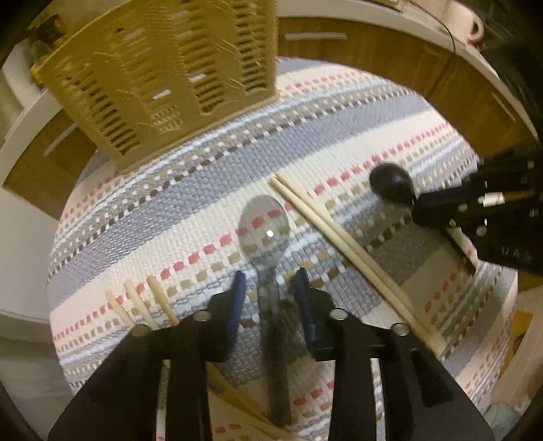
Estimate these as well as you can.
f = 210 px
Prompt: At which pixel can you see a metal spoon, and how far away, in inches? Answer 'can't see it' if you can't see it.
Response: (264, 226), 6 inches

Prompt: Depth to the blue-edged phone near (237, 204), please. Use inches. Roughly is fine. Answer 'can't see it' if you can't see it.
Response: can't see it

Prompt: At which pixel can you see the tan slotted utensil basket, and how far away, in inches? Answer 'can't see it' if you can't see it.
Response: (160, 75), 4 inches

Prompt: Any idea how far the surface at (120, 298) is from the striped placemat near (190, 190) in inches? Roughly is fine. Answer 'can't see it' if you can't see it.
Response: approximately 4 inches

